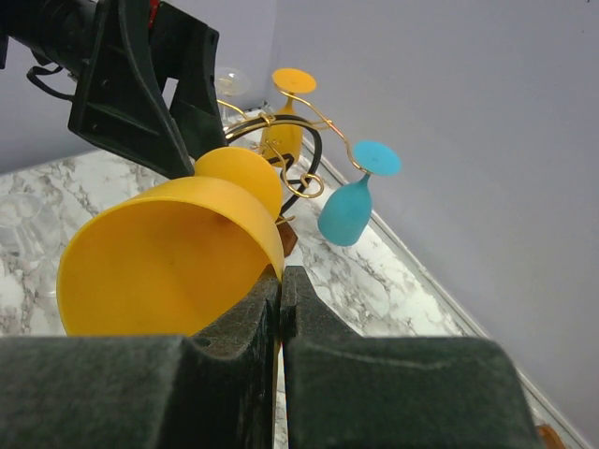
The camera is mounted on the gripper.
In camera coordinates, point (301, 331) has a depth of 8.1 cm.
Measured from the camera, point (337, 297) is 68.2 cm away.
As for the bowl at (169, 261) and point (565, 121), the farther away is point (565, 121).
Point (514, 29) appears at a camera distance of 48.2 cm.
